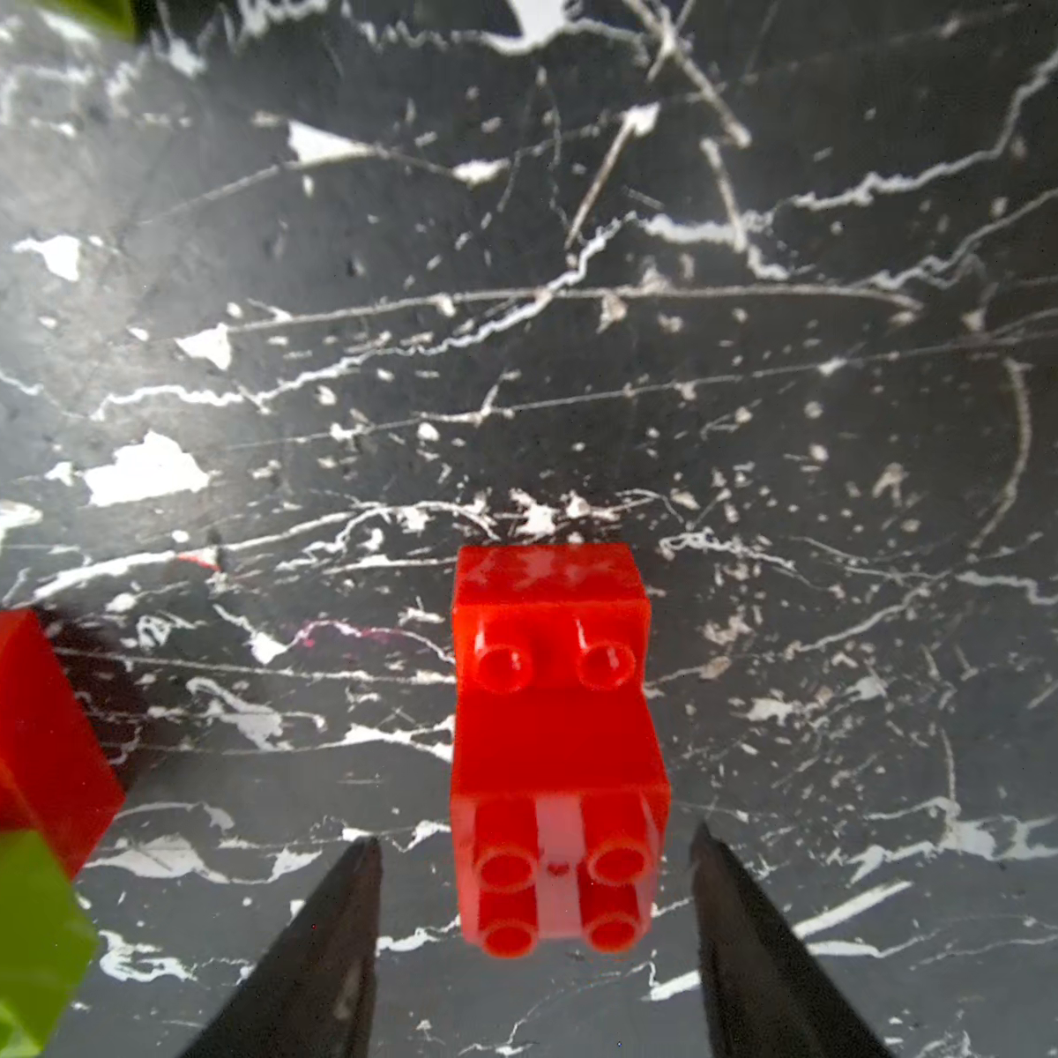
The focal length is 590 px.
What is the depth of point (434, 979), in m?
0.169
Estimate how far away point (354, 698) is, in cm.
12.3
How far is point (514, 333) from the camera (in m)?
0.094
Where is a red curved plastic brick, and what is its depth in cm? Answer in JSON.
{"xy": [562, 787], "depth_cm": 8.5}
